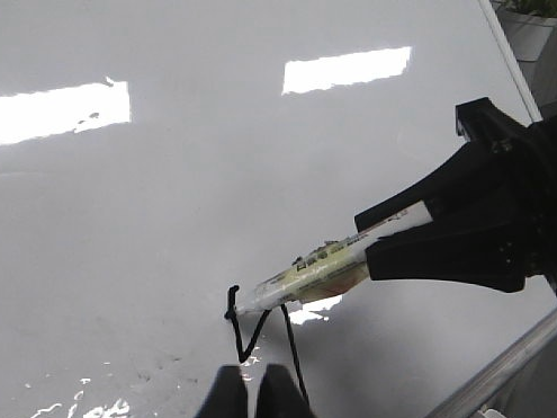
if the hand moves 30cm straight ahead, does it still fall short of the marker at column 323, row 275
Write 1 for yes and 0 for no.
0
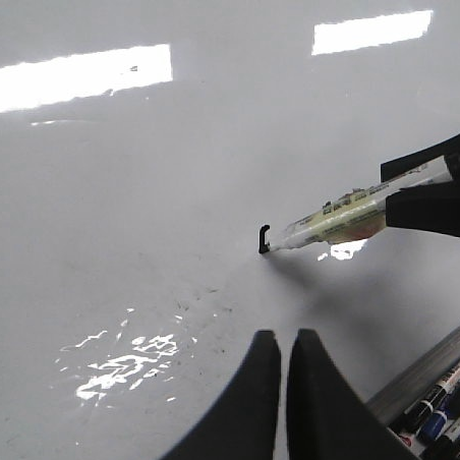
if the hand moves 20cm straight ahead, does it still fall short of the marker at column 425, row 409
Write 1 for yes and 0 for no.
1
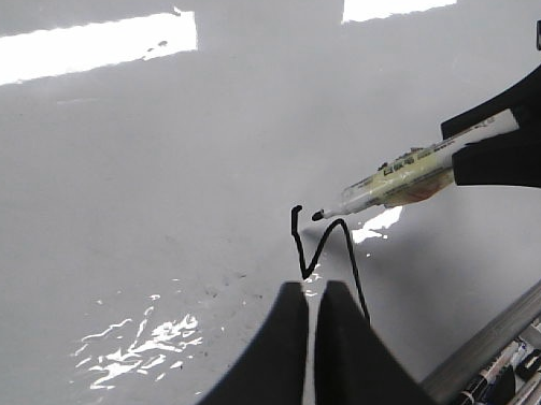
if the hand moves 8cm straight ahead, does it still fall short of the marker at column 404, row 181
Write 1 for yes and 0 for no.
1
